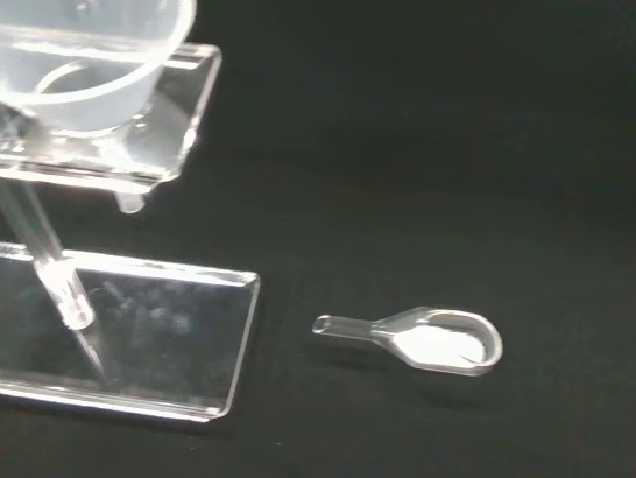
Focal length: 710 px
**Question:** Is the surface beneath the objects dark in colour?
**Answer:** Yes, the surface is dark.

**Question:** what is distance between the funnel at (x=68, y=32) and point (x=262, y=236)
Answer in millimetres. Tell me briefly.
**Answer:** It's about 215mm.

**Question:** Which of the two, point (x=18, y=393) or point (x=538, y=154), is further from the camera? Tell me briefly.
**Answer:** Point (x=538, y=154), by depth.

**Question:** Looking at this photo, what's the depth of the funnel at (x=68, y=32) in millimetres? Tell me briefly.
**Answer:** 281mm, roughly.

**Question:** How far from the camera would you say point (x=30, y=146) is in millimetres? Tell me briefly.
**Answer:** 266mm.

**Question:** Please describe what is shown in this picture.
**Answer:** The picture shows a clear, spoon-shaped vessel with a hollow stem lying to the right of a transparent stand that holds a translucent cup.

